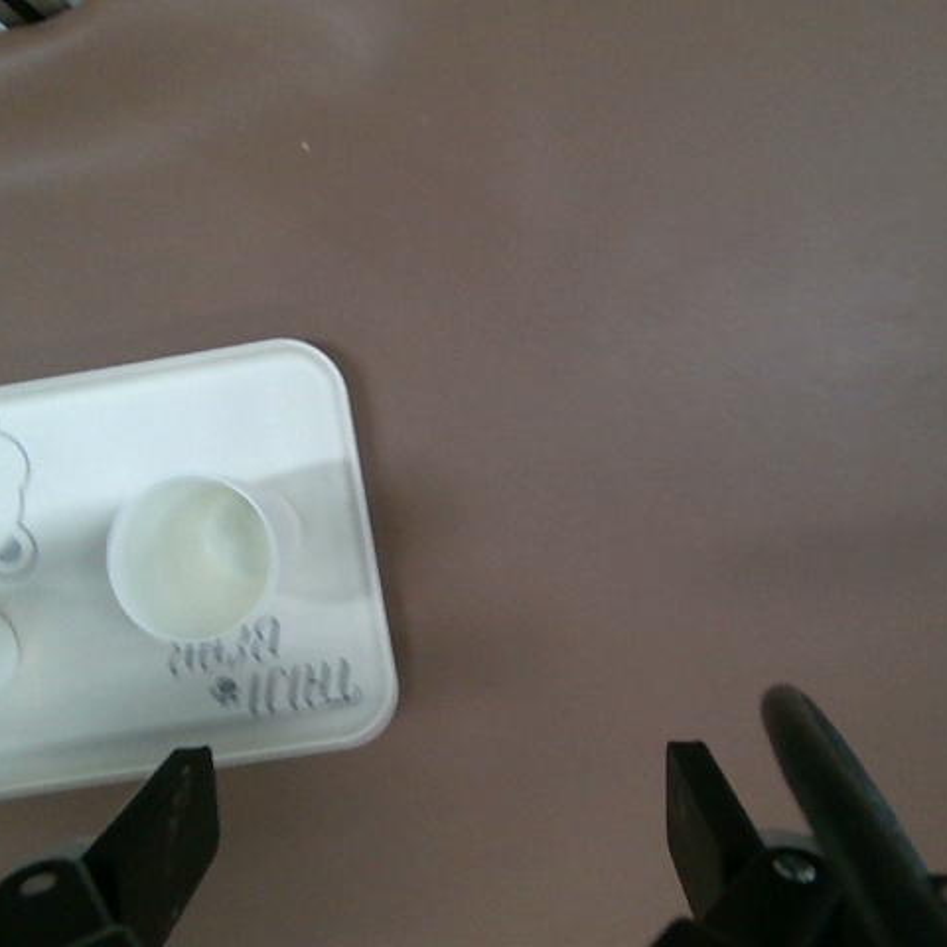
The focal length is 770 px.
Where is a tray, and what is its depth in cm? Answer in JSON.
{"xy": [101, 699], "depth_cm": 42.2}
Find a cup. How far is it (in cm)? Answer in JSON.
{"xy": [202, 547], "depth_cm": 41.6}
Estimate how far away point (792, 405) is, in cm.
40.7
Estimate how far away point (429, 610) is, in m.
0.417
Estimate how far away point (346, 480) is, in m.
0.409
